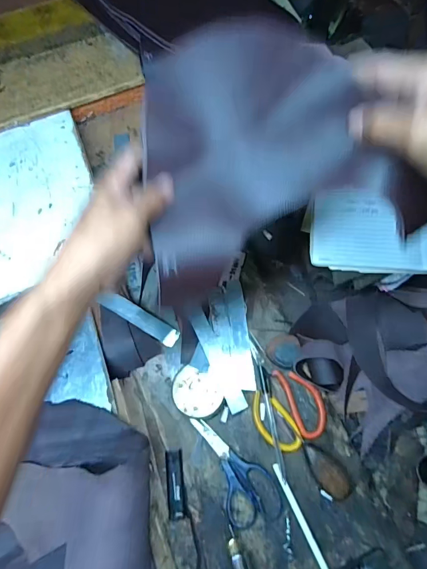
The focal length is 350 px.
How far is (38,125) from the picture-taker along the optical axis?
62.5 centimetres

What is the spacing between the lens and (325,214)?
0.448m

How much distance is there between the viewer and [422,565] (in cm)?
45.8

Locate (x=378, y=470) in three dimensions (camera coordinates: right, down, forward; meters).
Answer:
(0.230, 0.258, 0.499)

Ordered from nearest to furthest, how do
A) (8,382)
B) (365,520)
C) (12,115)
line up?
(8,382) → (365,520) → (12,115)

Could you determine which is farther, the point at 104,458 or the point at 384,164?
the point at 104,458

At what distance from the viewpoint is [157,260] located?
0.972 ft

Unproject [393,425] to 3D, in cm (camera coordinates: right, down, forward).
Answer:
(26.1, 20.3, 51.3)

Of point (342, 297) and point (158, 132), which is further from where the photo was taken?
point (342, 297)

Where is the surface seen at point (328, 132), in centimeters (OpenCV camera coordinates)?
(10.1, -13.3, 29.3)

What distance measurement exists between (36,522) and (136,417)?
0.163 meters

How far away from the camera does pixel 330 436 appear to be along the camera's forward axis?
49.7cm

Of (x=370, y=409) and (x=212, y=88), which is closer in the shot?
(x=212, y=88)

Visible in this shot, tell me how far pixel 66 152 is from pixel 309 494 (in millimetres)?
668

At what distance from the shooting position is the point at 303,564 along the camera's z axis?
0.453m

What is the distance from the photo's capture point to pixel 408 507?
0.483m

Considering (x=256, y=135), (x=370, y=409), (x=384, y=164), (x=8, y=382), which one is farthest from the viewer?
(x=370, y=409)

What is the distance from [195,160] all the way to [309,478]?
43.6 centimetres

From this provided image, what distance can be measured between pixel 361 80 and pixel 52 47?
66.2cm

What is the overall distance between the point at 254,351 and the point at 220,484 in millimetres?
182

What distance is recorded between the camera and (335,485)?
0.464 meters

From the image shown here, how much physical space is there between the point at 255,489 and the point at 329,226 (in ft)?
1.198

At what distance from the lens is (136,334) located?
54.2 centimetres
